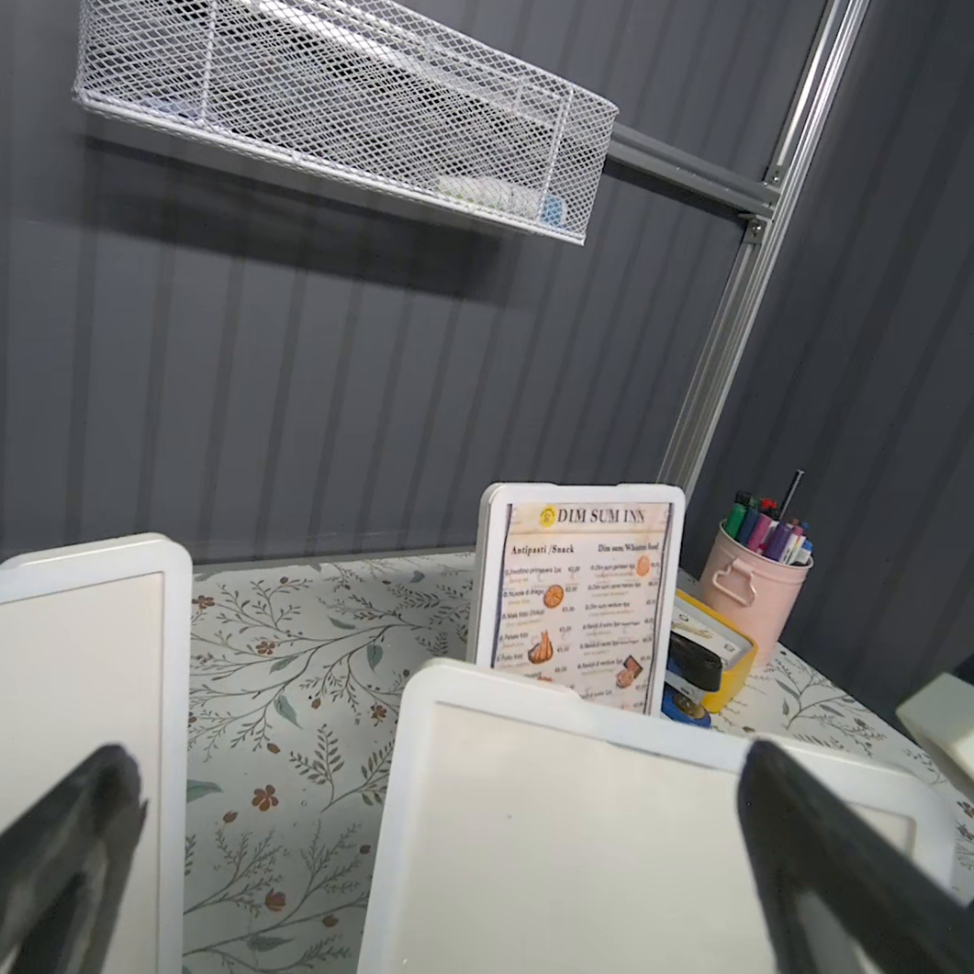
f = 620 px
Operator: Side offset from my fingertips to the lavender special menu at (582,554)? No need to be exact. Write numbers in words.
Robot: ten centimetres right
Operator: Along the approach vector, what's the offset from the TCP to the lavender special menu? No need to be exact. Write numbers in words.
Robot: twenty-five centimetres
